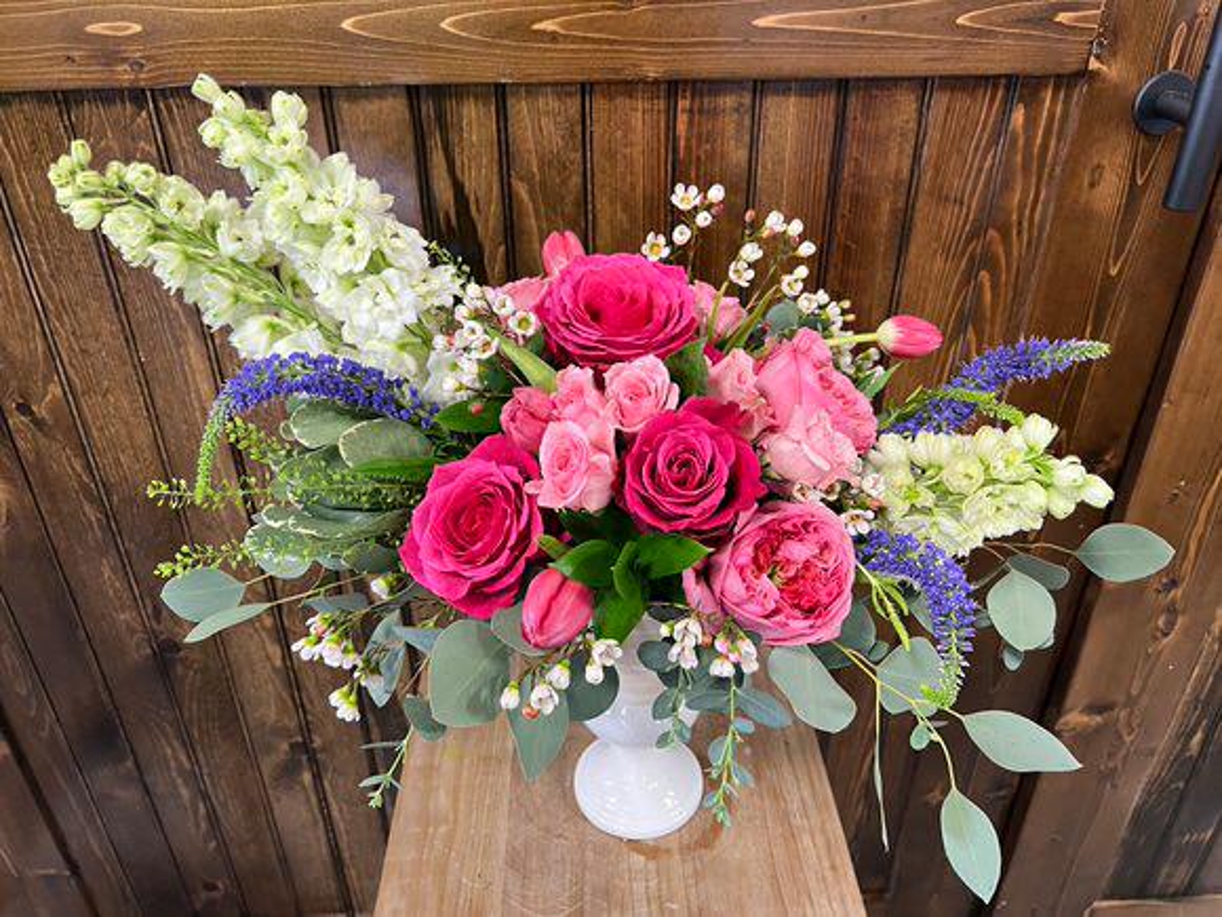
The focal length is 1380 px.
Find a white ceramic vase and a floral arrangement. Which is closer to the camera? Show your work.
White ceramic vase: pixel (635, 762), depth ≈ 80.2 cm
Floral arrangement: pixel (599, 473), depth ≈ 61.6 cm
Depths: 61.6 < 80.2
Closer: floral arrangement
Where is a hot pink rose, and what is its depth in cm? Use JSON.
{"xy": [477, 530], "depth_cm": 61.7}
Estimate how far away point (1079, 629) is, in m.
1.014
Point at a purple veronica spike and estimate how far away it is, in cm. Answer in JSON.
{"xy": [997, 378], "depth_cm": 70.3}
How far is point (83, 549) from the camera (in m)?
0.974
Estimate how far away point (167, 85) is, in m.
0.785
